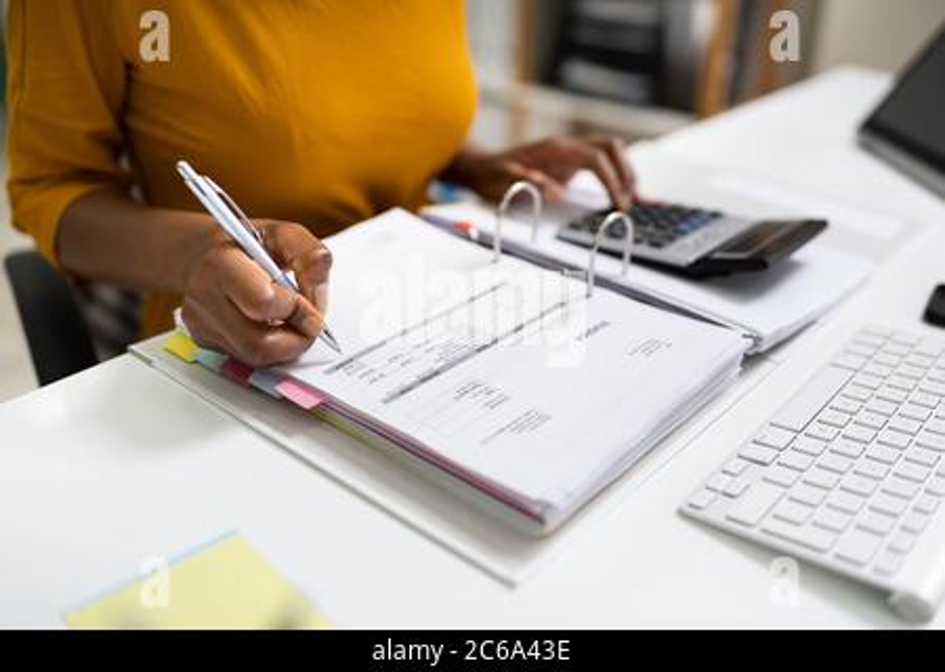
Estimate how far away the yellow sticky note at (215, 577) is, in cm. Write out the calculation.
Edges: (64, 620), (329, 620)
True size: about 13.7 cm
Apparent size = 329 - 64 = 265 px
Focal length: about 850 px
Depth = focal length * true size / apparent size = 850 * 13.7 / 265 = 43.9 cm
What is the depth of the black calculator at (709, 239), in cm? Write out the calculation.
Edges: (561, 227), (794, 253)
True size: about 21.9 cm
Apparent size = sqrt((794 - 561)^2 + (253 - 227)^2) = 234 px
Depth = focal length * true size / apparent size = 850 * 21.9 / 234 = 79.6 cm
